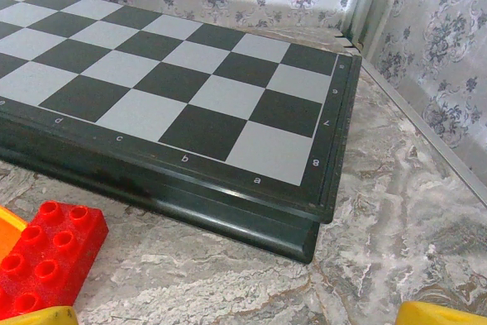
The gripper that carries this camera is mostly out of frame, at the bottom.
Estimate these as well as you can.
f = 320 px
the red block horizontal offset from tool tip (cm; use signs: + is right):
-9
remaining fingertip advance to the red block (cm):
5
